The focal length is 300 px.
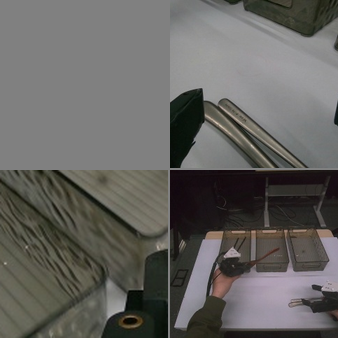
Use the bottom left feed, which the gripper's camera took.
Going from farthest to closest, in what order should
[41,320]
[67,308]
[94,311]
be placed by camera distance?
[41,320] → [94,311] → [67,308]

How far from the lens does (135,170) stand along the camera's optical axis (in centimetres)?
31.1

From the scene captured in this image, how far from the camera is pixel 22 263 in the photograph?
249mm

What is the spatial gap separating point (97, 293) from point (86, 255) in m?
0.022

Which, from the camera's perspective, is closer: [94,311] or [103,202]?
[94,311]

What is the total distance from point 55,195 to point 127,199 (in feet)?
0.296

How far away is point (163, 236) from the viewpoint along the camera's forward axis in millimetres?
158

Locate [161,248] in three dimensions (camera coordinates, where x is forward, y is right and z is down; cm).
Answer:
(16.9, 4.5, -0.3)

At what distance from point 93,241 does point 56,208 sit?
41 millimetres

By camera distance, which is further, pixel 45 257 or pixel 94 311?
pixel 45 257

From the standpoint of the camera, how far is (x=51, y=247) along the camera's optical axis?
196mm

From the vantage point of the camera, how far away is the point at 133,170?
31.1 centimetres

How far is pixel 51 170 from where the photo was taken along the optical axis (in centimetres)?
20.0

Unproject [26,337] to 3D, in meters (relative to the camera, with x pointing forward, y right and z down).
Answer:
(0.131, -0.022, 0.034)

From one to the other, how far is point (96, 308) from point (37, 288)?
0.087 metres

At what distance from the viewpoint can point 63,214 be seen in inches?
9.04

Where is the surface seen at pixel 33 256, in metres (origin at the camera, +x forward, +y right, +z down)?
(0.243, -0.036, 0.002)

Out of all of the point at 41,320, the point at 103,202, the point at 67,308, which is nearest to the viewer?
the point at 67,308

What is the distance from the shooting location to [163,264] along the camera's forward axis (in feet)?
0.307

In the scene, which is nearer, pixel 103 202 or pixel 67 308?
pixel 67 308

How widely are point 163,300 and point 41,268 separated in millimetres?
175

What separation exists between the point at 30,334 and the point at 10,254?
134 millimetres

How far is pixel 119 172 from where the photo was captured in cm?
31.2
